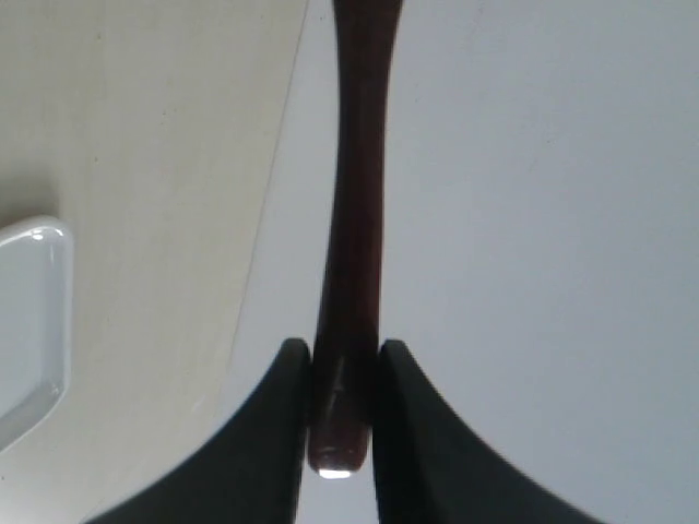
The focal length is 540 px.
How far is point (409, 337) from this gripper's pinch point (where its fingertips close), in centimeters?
47.5

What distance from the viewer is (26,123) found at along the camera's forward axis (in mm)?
286

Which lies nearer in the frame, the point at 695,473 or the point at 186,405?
the point at 695,473

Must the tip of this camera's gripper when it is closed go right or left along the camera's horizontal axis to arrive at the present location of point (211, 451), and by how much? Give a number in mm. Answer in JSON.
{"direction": "left", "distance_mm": 18}

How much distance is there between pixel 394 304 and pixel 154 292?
0.792ft

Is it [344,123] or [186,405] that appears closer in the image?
[344,123]

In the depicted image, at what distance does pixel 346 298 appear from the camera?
0.350ft

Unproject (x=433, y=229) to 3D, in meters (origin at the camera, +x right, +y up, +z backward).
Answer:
(0.082, 0.009, -0.515)

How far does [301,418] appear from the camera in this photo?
0.089 m

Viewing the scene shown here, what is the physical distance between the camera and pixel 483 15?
420 mm

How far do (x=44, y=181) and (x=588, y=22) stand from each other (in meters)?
0.380

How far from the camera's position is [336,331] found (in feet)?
0.349

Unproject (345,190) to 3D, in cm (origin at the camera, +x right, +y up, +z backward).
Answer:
(0.0, 1.0, -11.0)

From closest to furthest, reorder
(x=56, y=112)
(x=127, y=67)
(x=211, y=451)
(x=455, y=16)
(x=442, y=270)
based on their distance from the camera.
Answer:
(x=211, y=451), (x=56, y=112), (x=127, y=67), (x=455, y=16), (x=442, y=270)

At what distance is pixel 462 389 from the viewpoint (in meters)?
0.579

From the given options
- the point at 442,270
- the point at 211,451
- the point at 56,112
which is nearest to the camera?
the point at 211,451

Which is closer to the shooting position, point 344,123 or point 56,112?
point 344,123

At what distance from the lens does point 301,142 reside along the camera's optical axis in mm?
546

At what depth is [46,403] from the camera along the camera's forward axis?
0.415 meters

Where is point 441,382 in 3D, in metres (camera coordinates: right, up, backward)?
(0.103, -0.157, -0.588)

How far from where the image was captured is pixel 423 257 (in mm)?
532

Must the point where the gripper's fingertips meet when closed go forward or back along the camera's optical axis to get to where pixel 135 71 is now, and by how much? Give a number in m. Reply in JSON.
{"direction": "forward", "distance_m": 0.217}

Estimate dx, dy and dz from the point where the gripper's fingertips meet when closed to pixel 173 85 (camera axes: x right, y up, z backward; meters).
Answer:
(-0.120, 0.138, -0.255)

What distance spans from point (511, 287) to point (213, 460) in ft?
1.520

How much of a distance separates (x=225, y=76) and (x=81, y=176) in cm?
14.2

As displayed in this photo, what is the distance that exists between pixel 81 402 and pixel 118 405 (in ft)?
0.234

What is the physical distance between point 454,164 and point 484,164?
26 millimetres
